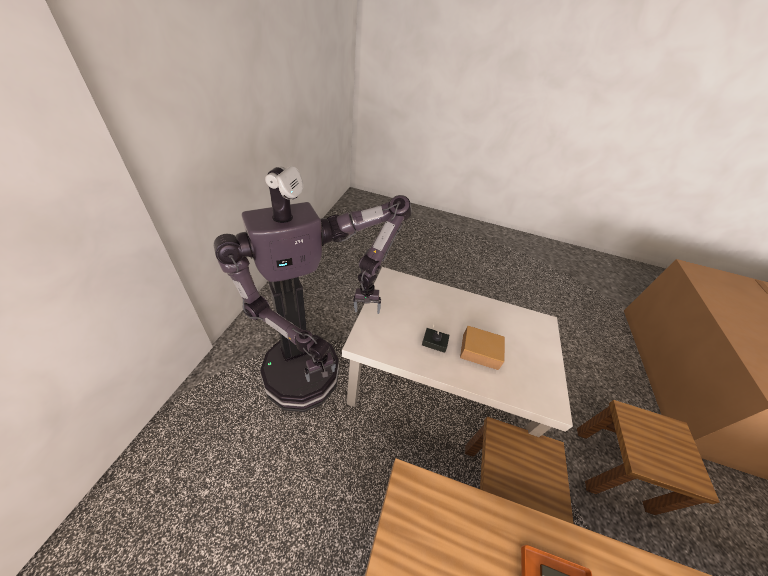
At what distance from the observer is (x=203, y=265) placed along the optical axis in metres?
2.082

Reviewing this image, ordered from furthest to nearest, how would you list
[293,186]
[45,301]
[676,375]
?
[676,375]
[45,301]
[293,186]

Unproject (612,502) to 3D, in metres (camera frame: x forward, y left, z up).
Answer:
(1.969, -1.464, -1.374)

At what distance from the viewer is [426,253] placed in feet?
11.770

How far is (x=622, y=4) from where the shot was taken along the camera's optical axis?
102.65 inches

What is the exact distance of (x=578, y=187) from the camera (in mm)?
3629

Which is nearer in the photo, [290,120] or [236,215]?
[236,215]

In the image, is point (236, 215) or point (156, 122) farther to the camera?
point (236, 215)

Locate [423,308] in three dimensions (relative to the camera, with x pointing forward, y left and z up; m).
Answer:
(1.987, -0.255, -0.132)

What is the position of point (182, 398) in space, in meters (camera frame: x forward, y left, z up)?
(2.114, 1.385, -0.760)

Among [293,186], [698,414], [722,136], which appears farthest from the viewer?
[722,136]

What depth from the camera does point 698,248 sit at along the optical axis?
12.091 feet

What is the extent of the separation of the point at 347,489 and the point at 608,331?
9.262ft

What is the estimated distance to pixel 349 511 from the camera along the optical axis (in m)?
1.777

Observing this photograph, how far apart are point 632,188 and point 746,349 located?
83.41 inches

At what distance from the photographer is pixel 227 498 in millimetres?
1754

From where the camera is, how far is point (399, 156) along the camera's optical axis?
4.002 metres

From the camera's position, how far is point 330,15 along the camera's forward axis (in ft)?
8.860

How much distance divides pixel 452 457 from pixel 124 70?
8.786 ft

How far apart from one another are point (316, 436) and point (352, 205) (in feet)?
9.750

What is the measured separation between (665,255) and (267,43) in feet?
15.817

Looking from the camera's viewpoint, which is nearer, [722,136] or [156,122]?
[156,122]

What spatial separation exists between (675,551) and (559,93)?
3.761 m
